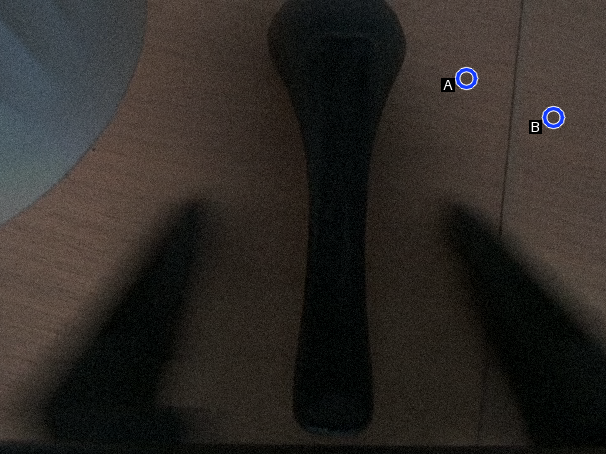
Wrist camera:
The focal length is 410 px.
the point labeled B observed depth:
14.3 centimeters
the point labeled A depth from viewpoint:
14.6 centimeters
